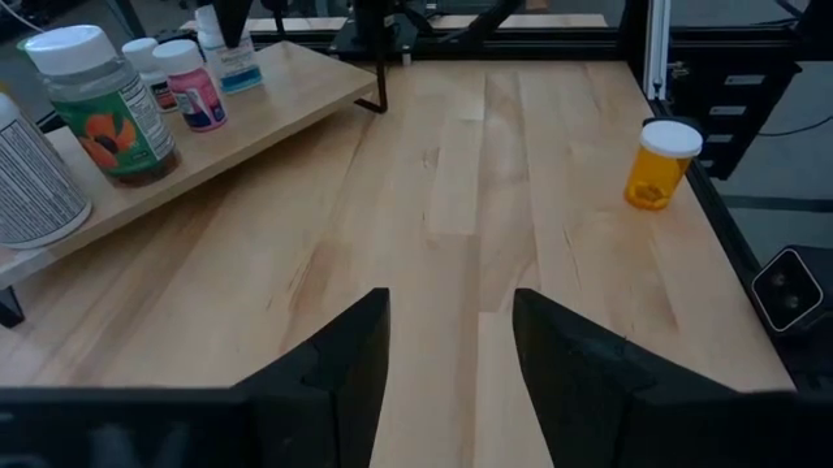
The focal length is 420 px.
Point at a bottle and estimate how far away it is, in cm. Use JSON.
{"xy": [99, 96], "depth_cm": 30.1}
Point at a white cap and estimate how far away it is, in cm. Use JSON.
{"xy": [70, 50], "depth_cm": 28.3}
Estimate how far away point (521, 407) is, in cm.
26.0
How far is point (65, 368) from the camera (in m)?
0.291
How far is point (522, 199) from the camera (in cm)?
39.5
